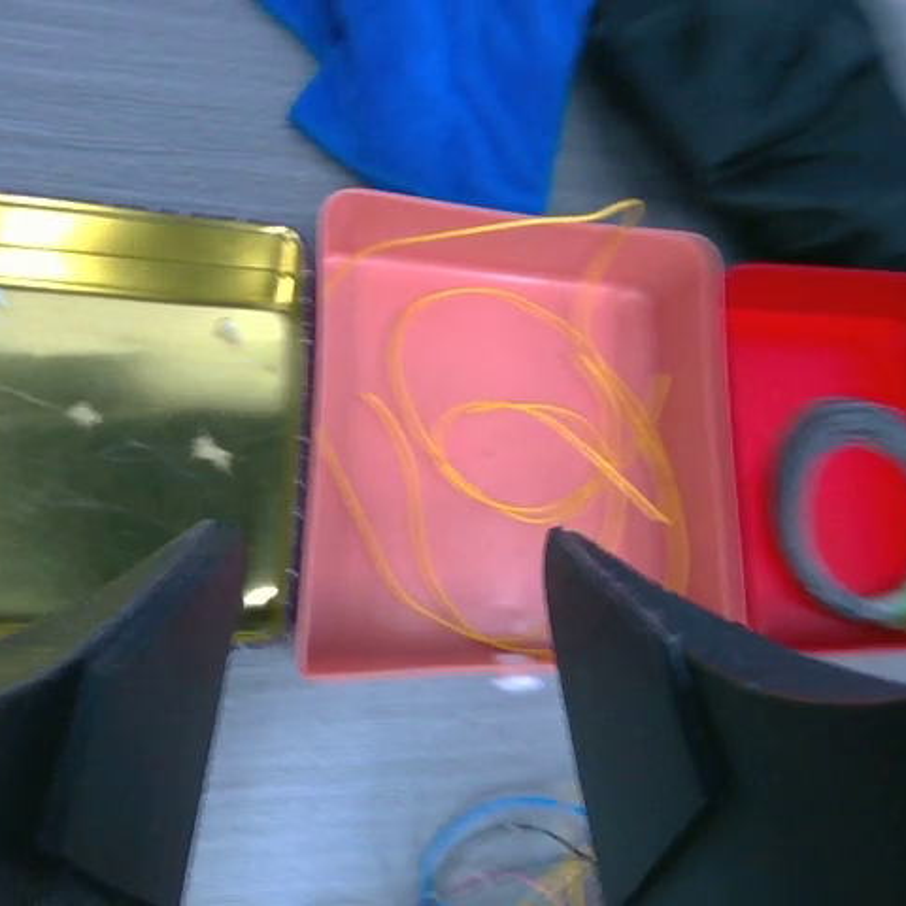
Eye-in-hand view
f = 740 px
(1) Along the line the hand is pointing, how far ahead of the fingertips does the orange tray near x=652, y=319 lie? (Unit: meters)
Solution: 0.222
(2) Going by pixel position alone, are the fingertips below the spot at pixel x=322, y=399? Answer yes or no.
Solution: yes
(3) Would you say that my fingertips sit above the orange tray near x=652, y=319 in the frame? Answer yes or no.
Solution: no
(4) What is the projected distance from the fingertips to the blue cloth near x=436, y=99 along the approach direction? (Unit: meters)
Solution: 0.273
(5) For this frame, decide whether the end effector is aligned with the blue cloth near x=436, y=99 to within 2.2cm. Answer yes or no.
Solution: no
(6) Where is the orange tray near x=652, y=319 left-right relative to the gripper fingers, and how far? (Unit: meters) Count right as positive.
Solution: 0.134
